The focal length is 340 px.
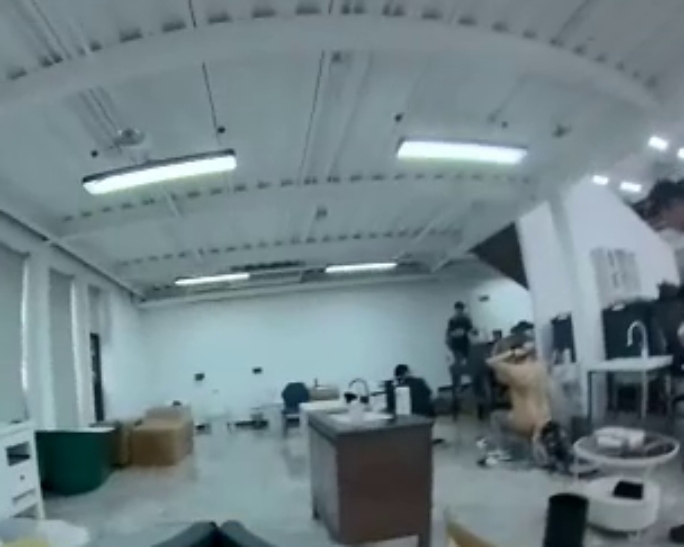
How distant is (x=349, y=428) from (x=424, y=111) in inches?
96.73

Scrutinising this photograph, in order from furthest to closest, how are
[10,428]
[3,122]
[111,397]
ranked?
1. [111,397]
2. [3,122]
3. [10,428]

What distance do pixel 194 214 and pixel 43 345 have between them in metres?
2.149

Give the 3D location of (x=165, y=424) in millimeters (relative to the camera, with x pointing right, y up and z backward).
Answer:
(-2027, -1762, -3337)

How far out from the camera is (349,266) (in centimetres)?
485.6

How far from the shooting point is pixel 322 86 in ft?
7.702

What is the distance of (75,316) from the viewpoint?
341.5cm

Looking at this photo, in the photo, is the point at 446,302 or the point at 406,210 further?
the point at 446,302

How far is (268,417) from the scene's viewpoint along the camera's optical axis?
441.3 centimetres

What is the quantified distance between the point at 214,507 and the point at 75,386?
270.0 cm

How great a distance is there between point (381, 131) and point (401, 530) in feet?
9.329

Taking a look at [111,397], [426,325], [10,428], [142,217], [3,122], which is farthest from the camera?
[426,325]

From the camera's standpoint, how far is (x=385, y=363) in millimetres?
4873

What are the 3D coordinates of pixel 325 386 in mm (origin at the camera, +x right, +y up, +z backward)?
(-186, -1552, -4626)

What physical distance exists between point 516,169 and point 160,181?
373.7cm

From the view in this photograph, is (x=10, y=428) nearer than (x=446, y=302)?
Yes

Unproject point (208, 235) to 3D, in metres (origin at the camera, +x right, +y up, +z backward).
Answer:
(-1.664, 0.541, -4.161)

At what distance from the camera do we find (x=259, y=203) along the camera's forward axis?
3481 millimetres

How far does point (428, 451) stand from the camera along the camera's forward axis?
4.883 feet

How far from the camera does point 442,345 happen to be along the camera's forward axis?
5161 millimetres

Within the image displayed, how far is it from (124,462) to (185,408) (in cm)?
110.4

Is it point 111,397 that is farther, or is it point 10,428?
point 111,397

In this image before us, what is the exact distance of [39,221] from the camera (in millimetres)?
2542
